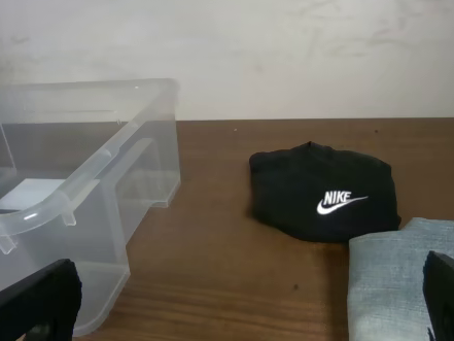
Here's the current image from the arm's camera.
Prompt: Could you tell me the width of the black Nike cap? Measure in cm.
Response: roughly 15.6 cm

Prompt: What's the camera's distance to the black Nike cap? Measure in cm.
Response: It's roughly 35.6 cm from the lens.

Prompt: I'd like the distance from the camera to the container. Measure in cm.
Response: Its depth is about 44.3 cm.

